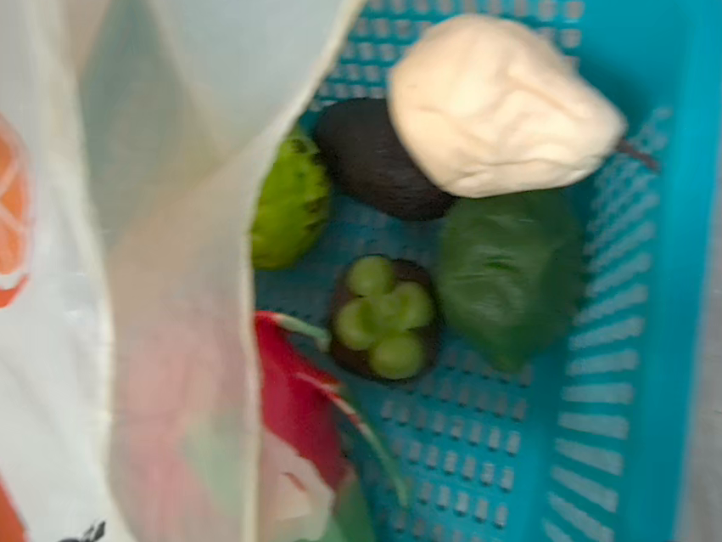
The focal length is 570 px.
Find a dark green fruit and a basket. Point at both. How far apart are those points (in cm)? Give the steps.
Dark green fruit: at (377, 173), depth: about 27.5 cm
Basket: at (540, 456), depth: about 26.1 cm
Difference in the image plane: about 14.3 cm
Depth difference = 27.5 - 26.1 = 1.4 cm
Total distance = sqrt(difference in the image plane^2 + depth difference^2) = sqrt(14.3^2 + 1.4^2) = 14.4 cm
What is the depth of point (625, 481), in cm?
16.6
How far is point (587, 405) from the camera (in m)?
0.219
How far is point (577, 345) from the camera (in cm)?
25.2
